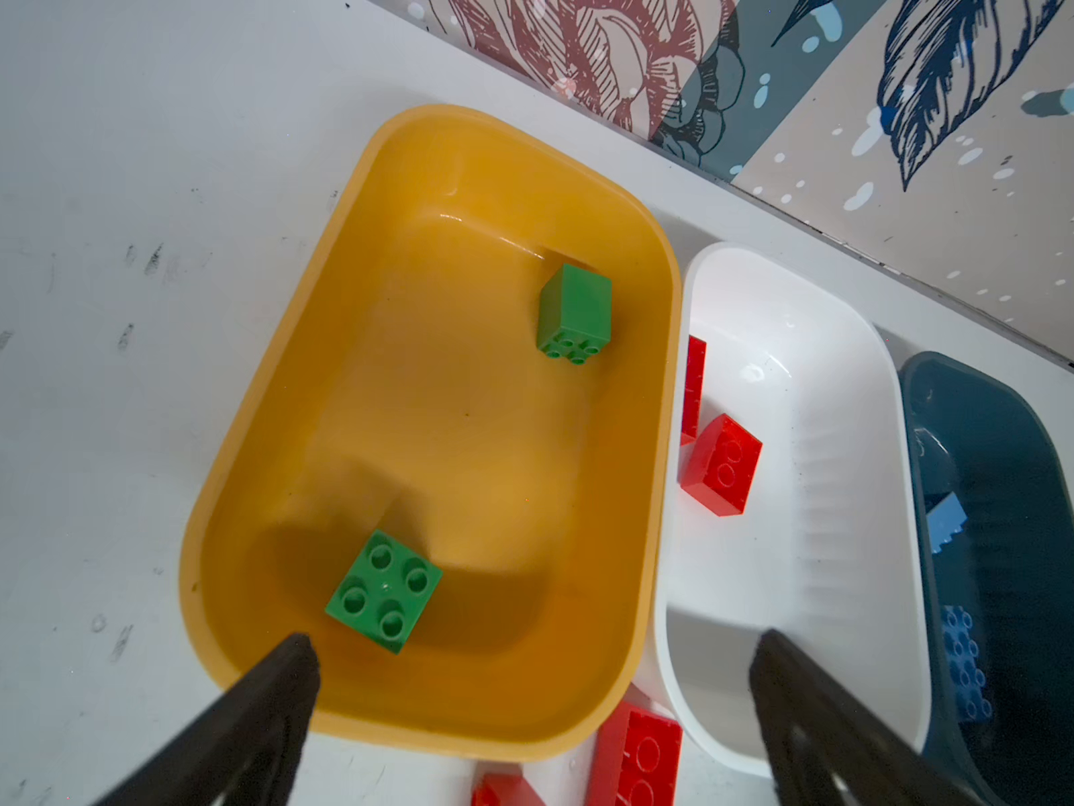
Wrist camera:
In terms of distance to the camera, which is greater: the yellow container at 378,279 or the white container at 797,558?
white container

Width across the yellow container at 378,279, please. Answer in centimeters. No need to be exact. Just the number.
16

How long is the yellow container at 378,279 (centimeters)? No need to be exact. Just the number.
25

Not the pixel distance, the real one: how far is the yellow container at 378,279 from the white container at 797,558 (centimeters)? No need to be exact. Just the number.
30

